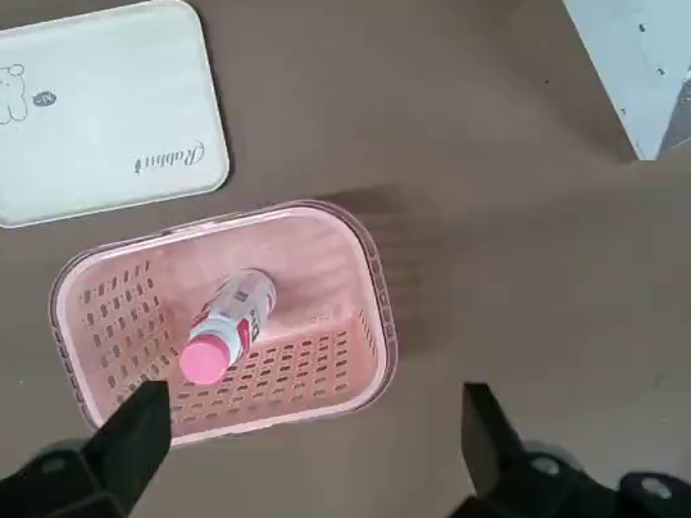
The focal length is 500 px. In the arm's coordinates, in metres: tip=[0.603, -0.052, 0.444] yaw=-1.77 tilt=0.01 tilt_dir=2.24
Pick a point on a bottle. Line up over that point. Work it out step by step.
Bottle: at (228, 325)
Spot straight below the gripper: (344, 245)
Error right in the image ≈ -0.103 m
Error up in the image ≈ -0.074 m
Image right, in the arm's axes = (cos(yaw), sin(yaw)) = (cos(-1.77), sin(-1.77)) = (-0.198, -0.980)
Image up, in the arm's axes = (-sin(yaw), cos(yaw)) = (0.980, -0.198)
Move = error right × image right + error up × image up = -0.103 × (-0.198, -0.980) + (-0.074) × (0.980, -0.198) = (-0.052, 0.116) m
Target = tip + move = (0.603, -0.052) + (-0.052, 0.116) = (0.551, 0.064) m
Distance to move = √((-0.052)² + 0.116²) = 0.127 m
Lined up before moving (within 0.02 m)? 0.127 ≥ 0.02, so no
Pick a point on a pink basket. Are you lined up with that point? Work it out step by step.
Pink basket: at (126, 301)
Spot straight below the gripper: (344, 245)
Error right in the image ≈ -0.238 m
Error up in the image ≈ -0.078 m
Image right, in the arm's axes = (cos(yaw), sin(yaw)) = (cos(-1.77), sin(-1.77)) = (-0.198, -0.980)
Image up, in the arm's axes = (-sin(yaw), cos(yaw)) = (0.980, -0.198)
Move = error right × image right + error up × image up = -0.238 × (-0.198, -0.980) + (-0.078) × (0.980, -0.198) = (-0.029, 0.249) m
Target = tip + move = (0.603, -0.052) + (-0.029, 0.249) = (0.574, 0.197) m
Distance to move = √((-0.029)² + 0.249²) = 0.251 m
Lined up (within 0.02 m)? 0.251 ≥ 0.02, so no
